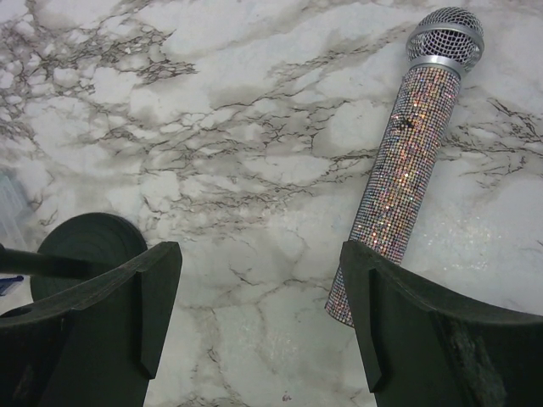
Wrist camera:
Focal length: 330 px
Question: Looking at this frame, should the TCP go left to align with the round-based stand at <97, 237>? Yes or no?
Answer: Yes

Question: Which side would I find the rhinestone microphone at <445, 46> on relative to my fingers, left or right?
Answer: The answer is right.

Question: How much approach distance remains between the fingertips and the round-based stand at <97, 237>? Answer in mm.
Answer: 96 millimeters.

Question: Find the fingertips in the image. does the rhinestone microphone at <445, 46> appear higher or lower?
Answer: In the image, the rhinestone microphone at <445, 46> appears higher than the fingertips.

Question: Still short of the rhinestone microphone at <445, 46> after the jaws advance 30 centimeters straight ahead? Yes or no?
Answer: No

